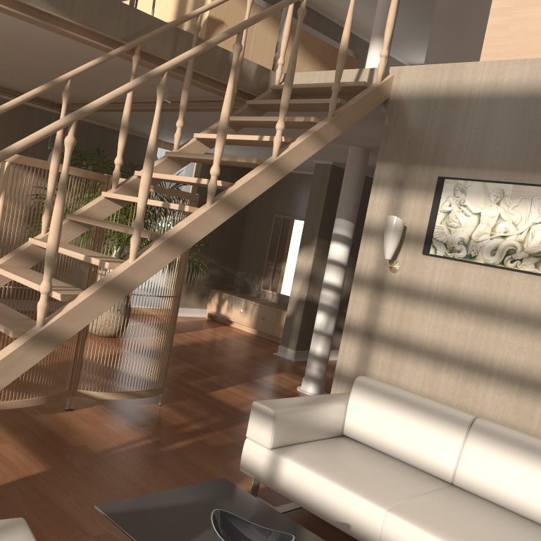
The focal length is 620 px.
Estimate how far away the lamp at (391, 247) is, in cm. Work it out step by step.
Opposite edges: (396, 216), (390, 271)
True span ≈ 35.4 cm
Span in pixels = √((396 - 390)² + (271 - 216)²) = 55 px
Distance from the camera = focal length × true span / span in pixels = 620 × 35.4 / 55 = 399.1 cm
